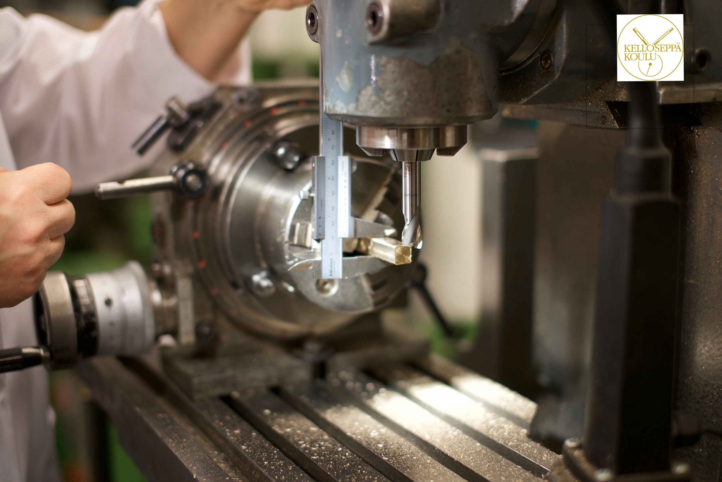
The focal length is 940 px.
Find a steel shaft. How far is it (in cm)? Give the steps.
Position in the image: (411, 203)
Edge pixels: (411, 161), (411, 246)
Apparent size = 246 - 161 = 85 px
Actual size ≈ 5.9 cm
Distance from the camera = focal length * actual size / apparent size = 940 * 5.9 / 85 = 65.2 cm
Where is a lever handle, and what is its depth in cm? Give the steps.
Position in the image: (175, 181)
Edge pixels: (95, 192), (206, 178)
Apparent size = sqrt((206 - 95)^2 + (192 - 178)^2) = 112 px
Actual size ≈ 9.4 cm
Distance from the camera = focal length * actual size / apparent size = 940 * 9.4 / 112 = 78.9 cm
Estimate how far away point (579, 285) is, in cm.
82.9
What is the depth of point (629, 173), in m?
0.52
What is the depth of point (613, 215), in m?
0.52
